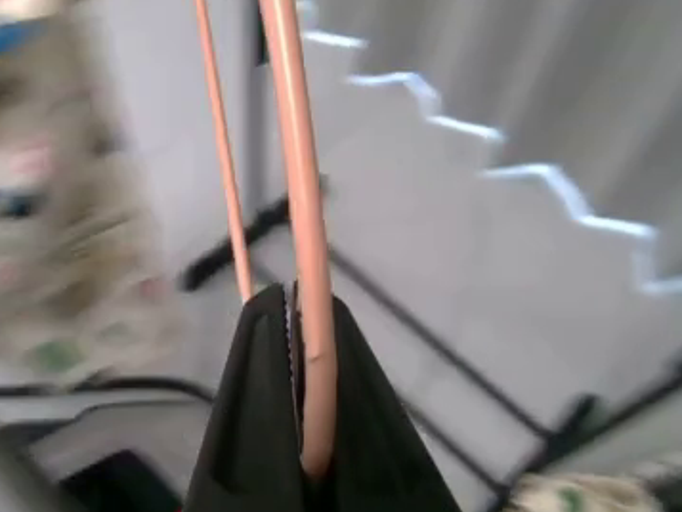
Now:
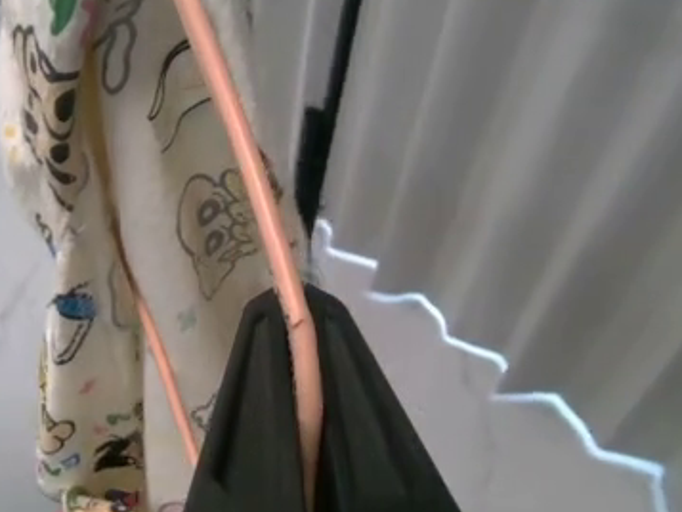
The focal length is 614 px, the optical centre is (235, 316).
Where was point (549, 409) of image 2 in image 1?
[539, 182]
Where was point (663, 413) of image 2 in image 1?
[652, 171]
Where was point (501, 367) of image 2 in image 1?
[494, 141]
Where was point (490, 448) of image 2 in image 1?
[478, 224]
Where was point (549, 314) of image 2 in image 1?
[539, 77]
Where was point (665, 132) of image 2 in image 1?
out of view
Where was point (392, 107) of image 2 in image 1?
out of view
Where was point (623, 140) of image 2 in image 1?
out of view
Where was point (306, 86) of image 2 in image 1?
out of view
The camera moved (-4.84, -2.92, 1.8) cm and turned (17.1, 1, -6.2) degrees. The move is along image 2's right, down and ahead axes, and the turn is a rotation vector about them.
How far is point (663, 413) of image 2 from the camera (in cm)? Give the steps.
Match in image 1: (652, 171)
Lens distortion: too large to triangulate
Estimated depth ≈ 120.6 cm
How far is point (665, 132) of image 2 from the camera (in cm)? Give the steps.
Match in image 1: out of view, so can't triangulate
Estimated depth ≈ 101.0 cm
